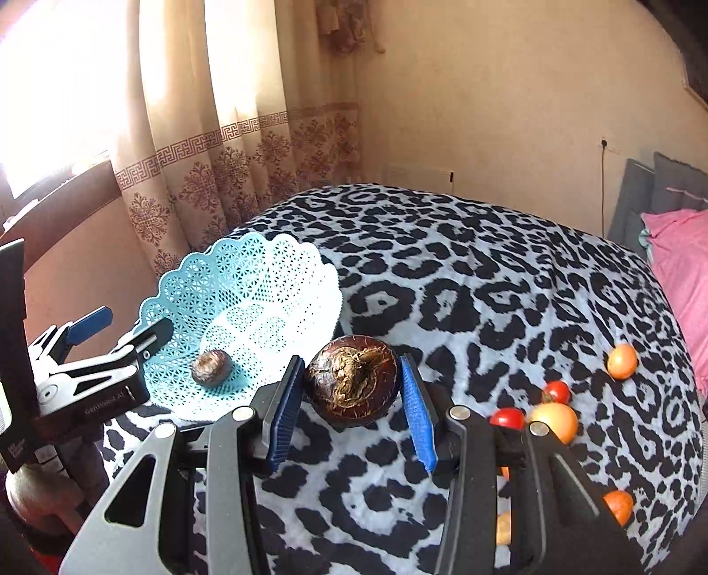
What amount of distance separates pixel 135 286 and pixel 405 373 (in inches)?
30.77

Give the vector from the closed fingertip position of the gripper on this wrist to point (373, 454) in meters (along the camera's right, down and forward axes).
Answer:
(0.015, 0.085, 0.049)

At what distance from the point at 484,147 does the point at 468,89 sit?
346 mm

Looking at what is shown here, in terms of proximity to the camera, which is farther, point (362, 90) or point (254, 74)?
point (362, 90)

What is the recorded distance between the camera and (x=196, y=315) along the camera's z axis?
27.8 centimetres

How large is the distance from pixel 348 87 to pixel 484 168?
90.7cm

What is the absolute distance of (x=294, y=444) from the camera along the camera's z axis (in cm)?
18.6

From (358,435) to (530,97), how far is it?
5.440ft

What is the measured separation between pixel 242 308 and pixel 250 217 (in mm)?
657

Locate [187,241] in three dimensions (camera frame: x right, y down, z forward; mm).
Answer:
(-451, -138, 645)

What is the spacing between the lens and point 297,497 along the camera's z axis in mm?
153

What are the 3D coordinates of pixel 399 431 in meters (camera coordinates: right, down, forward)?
(0.037, 0.109, 0.190)

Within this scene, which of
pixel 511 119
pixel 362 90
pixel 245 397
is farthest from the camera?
pixel 362 90

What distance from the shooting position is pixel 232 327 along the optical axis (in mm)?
274

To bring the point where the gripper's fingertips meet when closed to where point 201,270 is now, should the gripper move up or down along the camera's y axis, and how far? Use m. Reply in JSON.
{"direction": "up", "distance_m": 0.062}

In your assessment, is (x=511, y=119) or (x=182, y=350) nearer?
(x=182, y=350)

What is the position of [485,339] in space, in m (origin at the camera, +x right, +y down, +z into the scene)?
(0.132, 0.047, 0.242)

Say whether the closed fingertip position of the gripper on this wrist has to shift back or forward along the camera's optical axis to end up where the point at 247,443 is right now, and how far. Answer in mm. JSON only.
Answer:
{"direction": "back", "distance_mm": 65}

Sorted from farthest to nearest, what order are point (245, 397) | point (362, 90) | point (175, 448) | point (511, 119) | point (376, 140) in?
point (376, 140), point (362, 90), point (511, 119), point (245, 397), point (175, 448)

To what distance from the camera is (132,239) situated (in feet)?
1.789

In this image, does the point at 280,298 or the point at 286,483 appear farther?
the point at 280,298

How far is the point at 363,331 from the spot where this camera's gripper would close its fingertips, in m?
0.136

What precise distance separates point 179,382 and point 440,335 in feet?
0.840

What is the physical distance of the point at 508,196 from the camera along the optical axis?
132.7 cm

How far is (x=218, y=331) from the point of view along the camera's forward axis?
272 mm

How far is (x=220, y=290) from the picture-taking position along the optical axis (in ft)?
0.981

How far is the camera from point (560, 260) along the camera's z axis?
320mm
